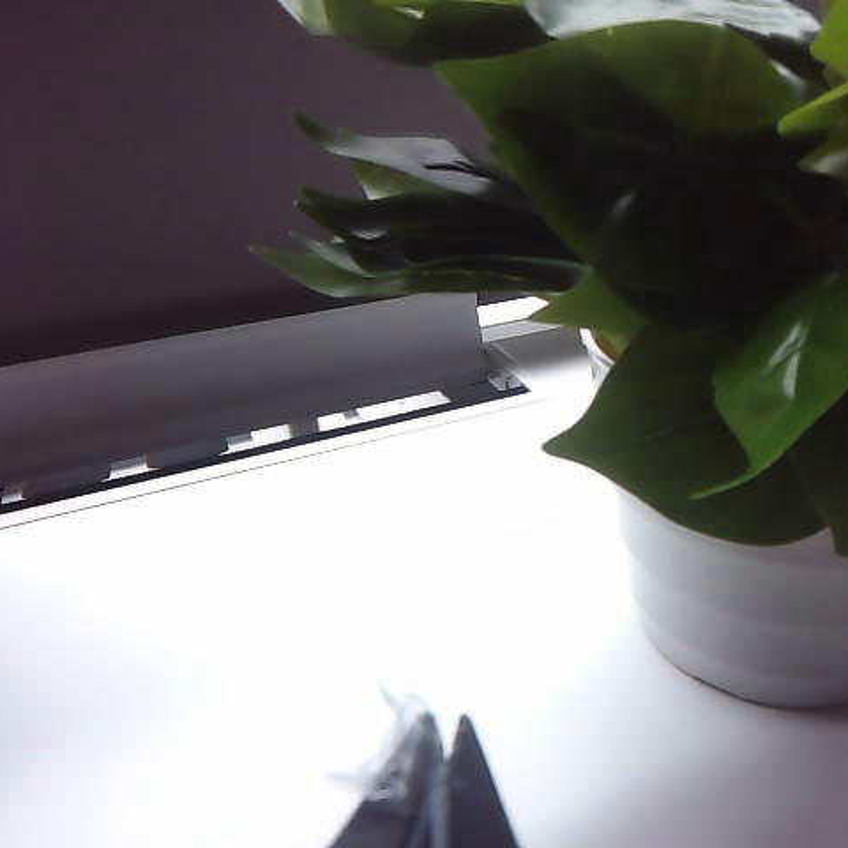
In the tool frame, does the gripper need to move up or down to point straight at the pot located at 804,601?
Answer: Down.
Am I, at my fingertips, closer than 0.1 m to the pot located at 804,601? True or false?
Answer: False.
